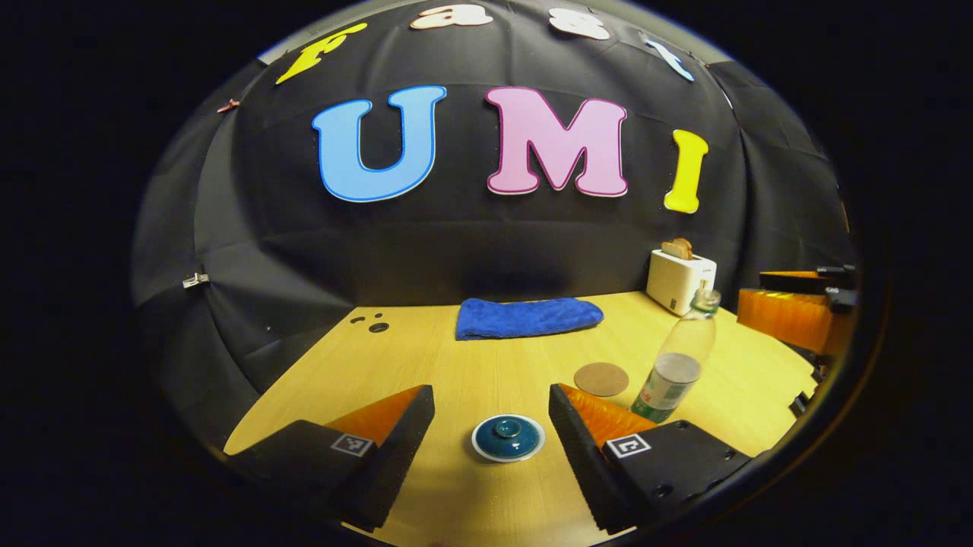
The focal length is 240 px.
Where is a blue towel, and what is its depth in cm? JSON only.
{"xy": [491, 320], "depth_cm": 56.6}
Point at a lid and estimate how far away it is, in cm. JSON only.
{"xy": [508, 434], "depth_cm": 20.8}
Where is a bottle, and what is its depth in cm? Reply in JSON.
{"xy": [684, 354], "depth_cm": 16.8}
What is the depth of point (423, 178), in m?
0.488
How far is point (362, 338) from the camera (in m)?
0.509
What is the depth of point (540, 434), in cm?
21.2
